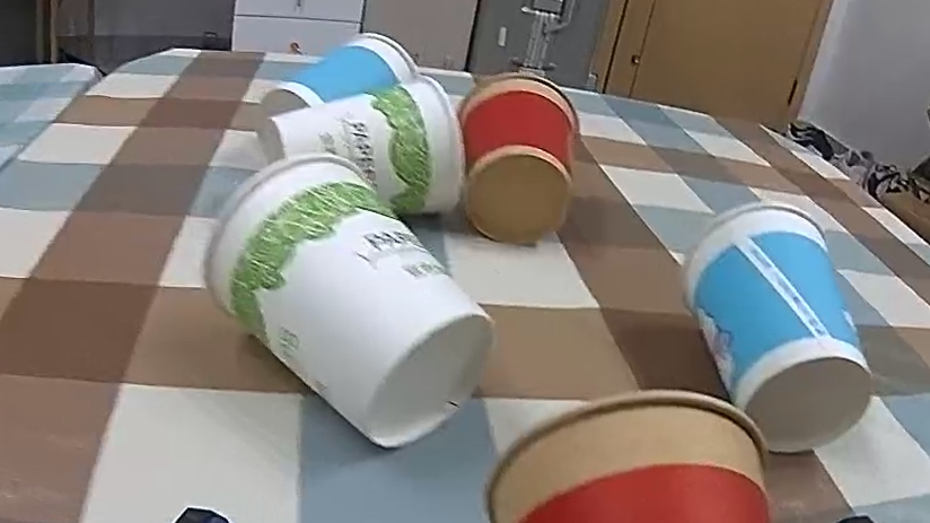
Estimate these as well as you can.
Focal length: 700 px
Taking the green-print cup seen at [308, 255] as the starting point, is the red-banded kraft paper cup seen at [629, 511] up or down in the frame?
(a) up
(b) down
b

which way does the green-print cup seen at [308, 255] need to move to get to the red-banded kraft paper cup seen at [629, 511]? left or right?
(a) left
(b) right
b

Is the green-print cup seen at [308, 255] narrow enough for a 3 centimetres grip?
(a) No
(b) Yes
a

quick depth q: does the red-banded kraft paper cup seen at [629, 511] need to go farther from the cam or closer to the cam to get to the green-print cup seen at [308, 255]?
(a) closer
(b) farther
b

